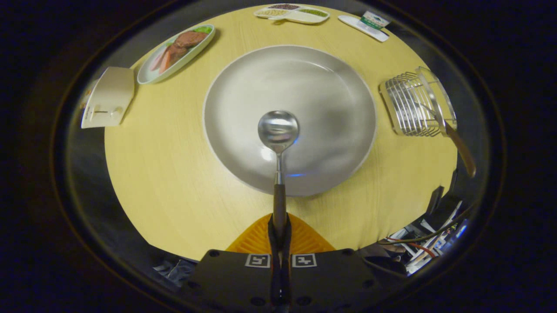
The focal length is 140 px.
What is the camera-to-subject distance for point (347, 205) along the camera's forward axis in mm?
185

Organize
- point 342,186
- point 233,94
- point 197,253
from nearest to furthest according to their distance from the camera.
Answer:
point 233,94
point 342,186
point 197,253

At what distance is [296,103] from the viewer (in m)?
0.159

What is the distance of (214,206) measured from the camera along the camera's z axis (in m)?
0.190

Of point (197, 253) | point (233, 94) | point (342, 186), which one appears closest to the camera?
point (233, 94)

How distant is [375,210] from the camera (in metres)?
0.186

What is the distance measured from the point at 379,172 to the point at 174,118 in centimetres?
32.6

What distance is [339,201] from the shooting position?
18.4 cm

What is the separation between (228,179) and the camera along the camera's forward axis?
0.181 meters

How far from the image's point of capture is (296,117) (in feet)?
0.531

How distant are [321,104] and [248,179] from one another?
0.439 ft

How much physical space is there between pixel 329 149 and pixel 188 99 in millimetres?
217

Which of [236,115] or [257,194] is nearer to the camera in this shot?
[236,115]

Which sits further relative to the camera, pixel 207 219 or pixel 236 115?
pixel 207 219

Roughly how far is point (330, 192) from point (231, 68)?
0.226 meters

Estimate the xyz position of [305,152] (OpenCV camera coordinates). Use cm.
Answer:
(2.8, -1.4, 16.9)

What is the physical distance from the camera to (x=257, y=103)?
15.7cm

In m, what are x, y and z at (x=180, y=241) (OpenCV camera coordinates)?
(-0.232, 0.207, 0.211)

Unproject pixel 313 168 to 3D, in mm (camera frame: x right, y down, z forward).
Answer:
(38, 8, 168)

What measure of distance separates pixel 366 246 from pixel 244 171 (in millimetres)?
282

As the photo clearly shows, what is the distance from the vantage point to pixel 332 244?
197 mm

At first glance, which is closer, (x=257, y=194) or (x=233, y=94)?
(x=233, y=94)

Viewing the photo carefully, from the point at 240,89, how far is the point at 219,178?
0.138 meters
